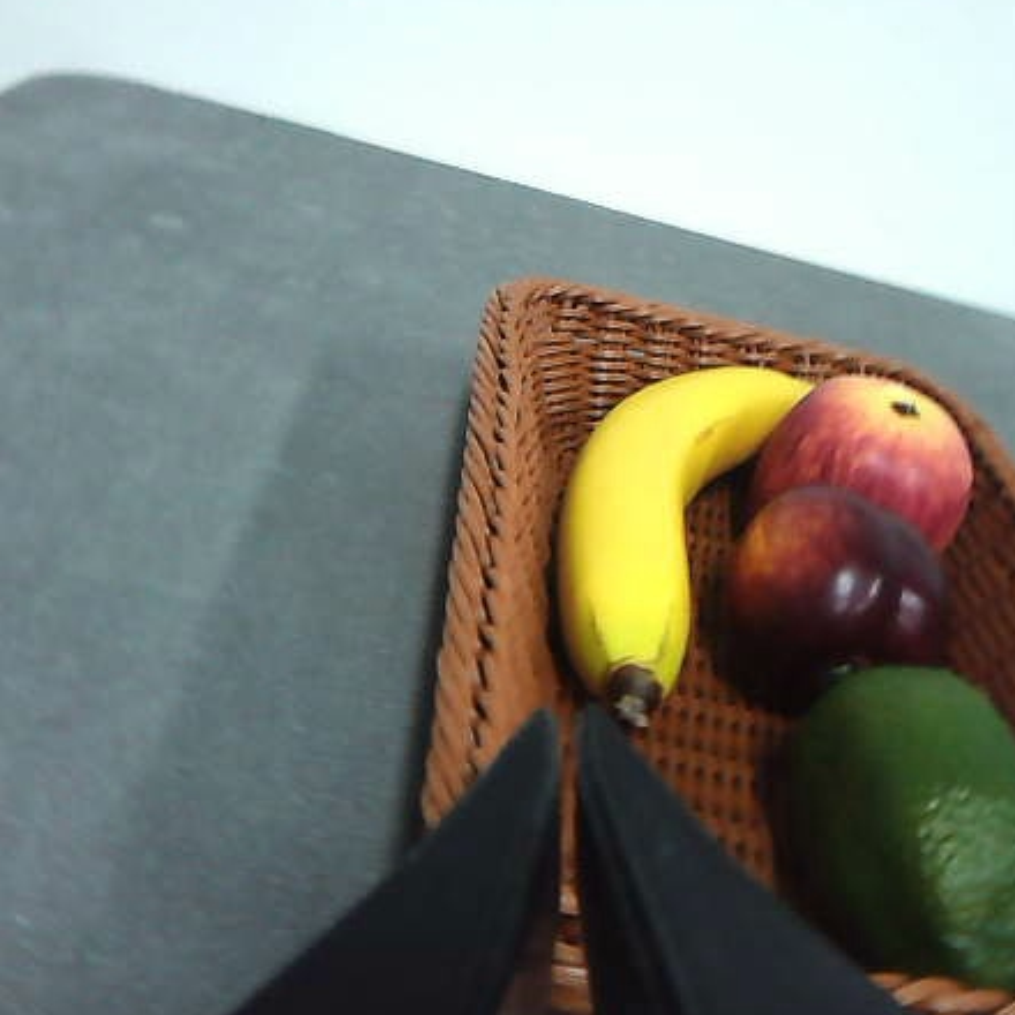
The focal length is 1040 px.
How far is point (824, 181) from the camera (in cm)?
71.3
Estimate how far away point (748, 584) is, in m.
0.301
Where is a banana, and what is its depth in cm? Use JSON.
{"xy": [642, 522], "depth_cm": 29.8}
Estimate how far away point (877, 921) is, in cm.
22.5
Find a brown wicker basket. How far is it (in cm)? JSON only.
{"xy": [485, 559], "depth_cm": 24.4}
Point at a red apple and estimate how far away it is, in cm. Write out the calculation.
Position in the image: (868, 453)
Endpoints: (768, 437), (974, 479)
Size in pixels = √((974 − 768)² + (479 − 437)²) = 210 px
Actual size ≈ 6.8 cm
Depth = focal length × actual size ÷ size in pixels = 1040 × 6.8 ÷ 210 = 33.7 cm
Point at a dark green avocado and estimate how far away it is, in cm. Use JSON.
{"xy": [926, 824], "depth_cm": 22.3}
